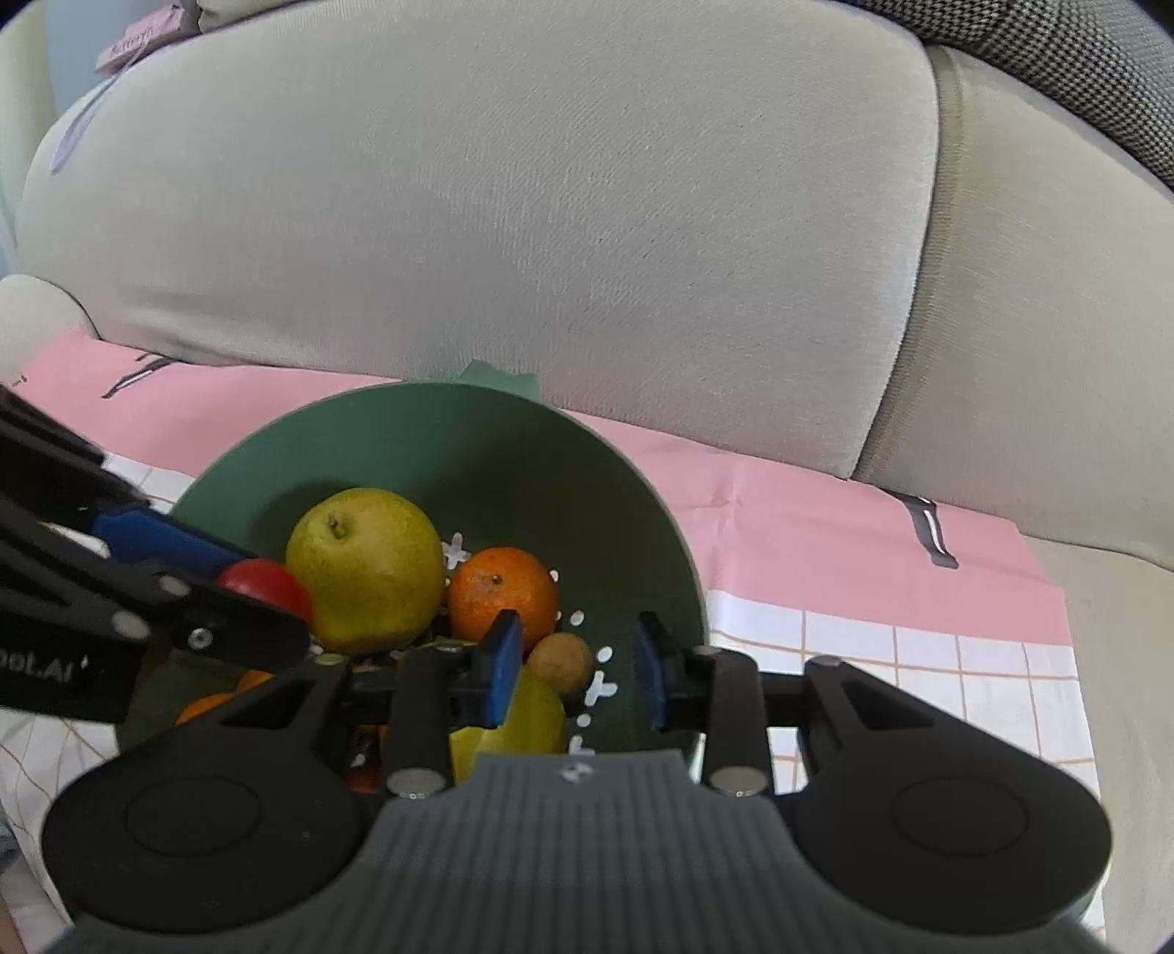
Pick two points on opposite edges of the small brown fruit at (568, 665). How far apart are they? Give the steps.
Physical size ~ 2.4 cm
Opposite edges: (541, 641), (587, 683)
Apparent size = sqrt((587 - 541)**2 + (683 - 641)**2) = 62 px
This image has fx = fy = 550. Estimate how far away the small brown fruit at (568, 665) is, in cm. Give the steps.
Distance from the camera = focal length * physical size / apparent size = 550 * 2.4 / 62 = 21.3 cm
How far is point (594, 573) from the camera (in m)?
0.201
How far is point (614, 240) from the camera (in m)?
0.273
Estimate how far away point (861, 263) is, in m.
0.251
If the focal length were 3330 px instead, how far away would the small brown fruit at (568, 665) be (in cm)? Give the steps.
Distance from the camera = focal length * physical size / apparent size = 3330 * 2.4 / 62 = 128.9 cm
